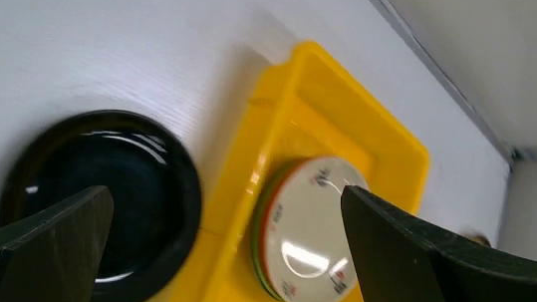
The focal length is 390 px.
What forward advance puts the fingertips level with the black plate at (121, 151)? 10.2 cm.
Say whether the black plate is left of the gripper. Yes.
